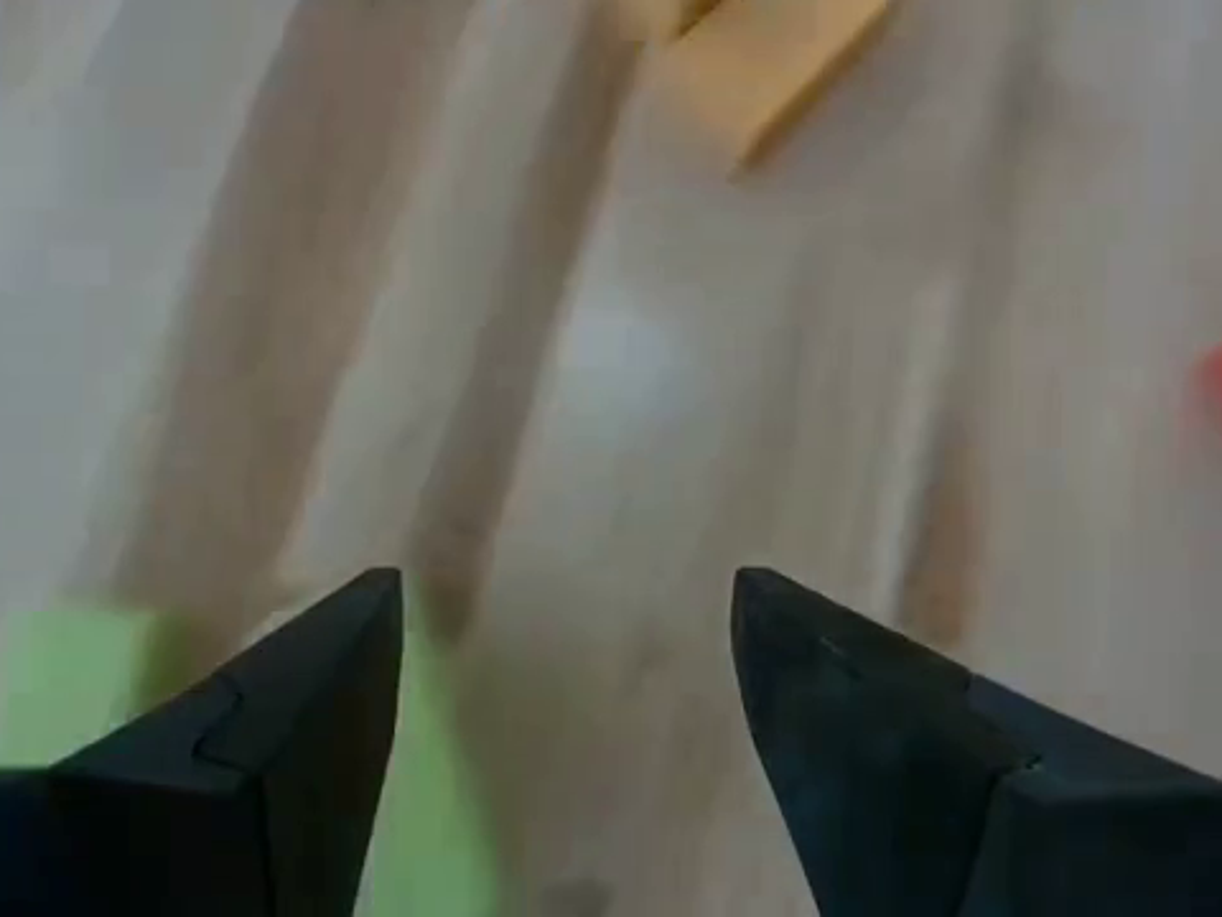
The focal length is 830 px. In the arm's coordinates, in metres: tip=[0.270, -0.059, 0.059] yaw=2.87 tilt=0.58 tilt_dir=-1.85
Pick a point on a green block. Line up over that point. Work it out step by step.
Green block: pixel (64, 689)
Spot straight below the gripper: (549, 630)
Error right in the picture ≈ -0.097 m
Error up in the picture ≈ -0.013 m
Picture right, in the arm's axes = (cos(yaw), sin(yaw)) = (cos(2.87), sin(2.87)) = (-0.963, 0.268)
Picture up, in the arm's axes = (-sin(yaw), cos(yaw)) = (-0.268, -0.963)
Move = error right * picture right + error up * picture up = -0.097 * (-0.963, 0.268) + (-0.013) * (-0.268, -0.963) = (0.097, -0.013) m
Goal = tip + move = (0.270, -0.059) + (0.097, -0.013) = (0.367, -0.072) m
Length of the move = sqrt(0.097^2 + (-0.013)^2) = 0.098 m
Lined up to begin with (within 0.02 m)? 0.098 >= 0.02, so no
